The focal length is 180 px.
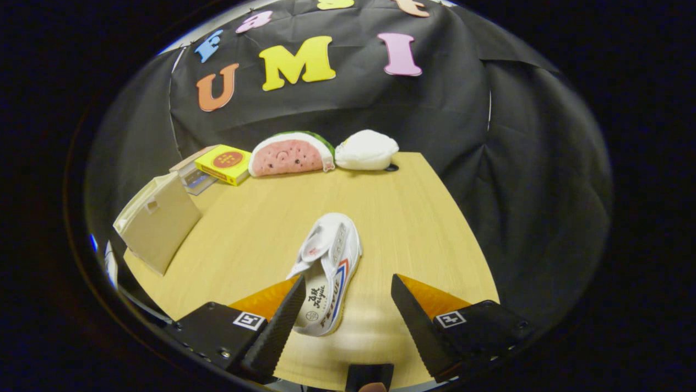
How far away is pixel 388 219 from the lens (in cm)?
34.8

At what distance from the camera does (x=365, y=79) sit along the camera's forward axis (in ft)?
1.99

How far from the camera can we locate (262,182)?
0.56 metres

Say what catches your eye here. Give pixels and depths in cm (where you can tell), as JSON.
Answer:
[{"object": "beige storage box", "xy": [160, 221]}, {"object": "wooden table", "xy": [413, 229], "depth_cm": 31.3}, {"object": "white shoe", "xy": [329, 263], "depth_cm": 19.1}, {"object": "watermelon-slice plush", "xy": [292, 154], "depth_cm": 52.5}, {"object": "yellow box", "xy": [223, 164], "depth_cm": 56.3}, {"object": "white plush", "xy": [367, 150], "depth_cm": 49.0}]

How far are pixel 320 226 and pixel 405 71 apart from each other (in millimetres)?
797

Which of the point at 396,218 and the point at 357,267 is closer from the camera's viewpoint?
the point at 357,267

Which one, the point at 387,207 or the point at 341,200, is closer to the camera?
the point at 387,207

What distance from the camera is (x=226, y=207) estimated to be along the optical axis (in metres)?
0.44

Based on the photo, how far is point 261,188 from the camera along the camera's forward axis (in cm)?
52.0

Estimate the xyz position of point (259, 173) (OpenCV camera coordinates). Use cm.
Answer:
(-30.9, -8.9, 56.2)

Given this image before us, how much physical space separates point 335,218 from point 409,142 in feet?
2.18

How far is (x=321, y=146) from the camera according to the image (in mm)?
536

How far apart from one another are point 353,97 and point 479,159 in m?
0.73

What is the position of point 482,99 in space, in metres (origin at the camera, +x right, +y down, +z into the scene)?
(0.671, -0.570, 0.555)

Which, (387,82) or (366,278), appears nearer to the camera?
(366,278)

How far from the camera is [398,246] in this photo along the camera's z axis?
0.919 feet

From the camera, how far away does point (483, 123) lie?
25.25 inches

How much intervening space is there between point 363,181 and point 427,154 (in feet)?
1.62
